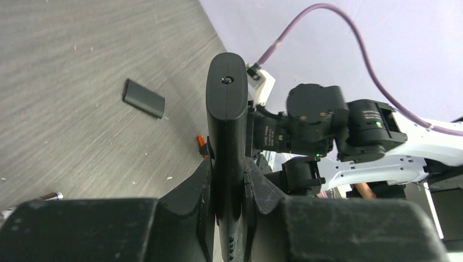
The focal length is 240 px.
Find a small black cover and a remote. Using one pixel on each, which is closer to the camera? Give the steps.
Small black cover: at (144, 98), depth ≈ 33.7 cm
Remote: at (226, 104), depth ≈ 8.0 cm
Comparison: 8.0 < 33.7
Answer: remote
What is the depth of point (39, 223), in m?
0.032
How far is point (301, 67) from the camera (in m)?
0.685
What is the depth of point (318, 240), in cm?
3.1
